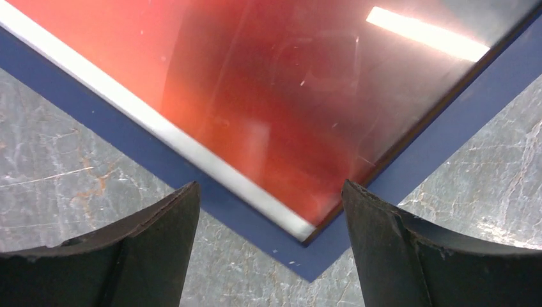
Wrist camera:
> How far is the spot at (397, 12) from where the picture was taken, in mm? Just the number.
136
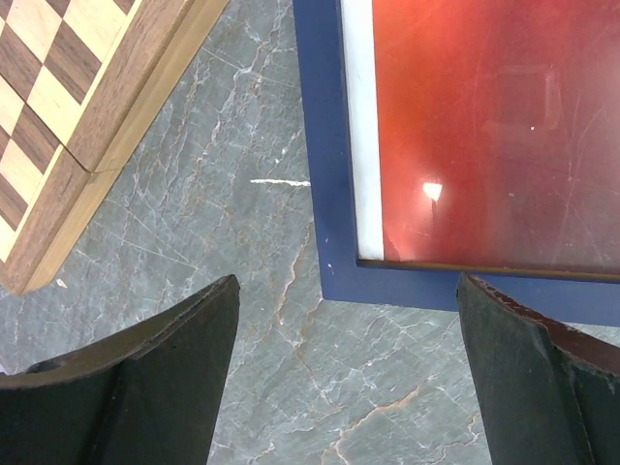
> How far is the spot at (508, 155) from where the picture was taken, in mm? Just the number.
174
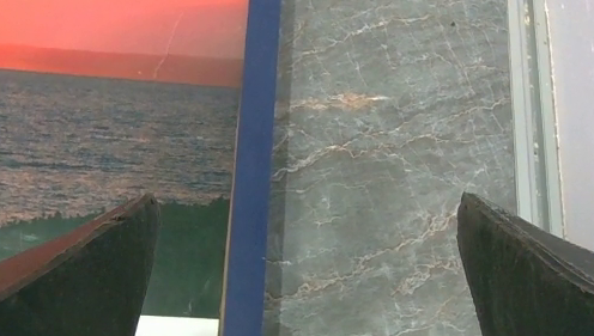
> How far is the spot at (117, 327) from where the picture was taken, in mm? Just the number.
121
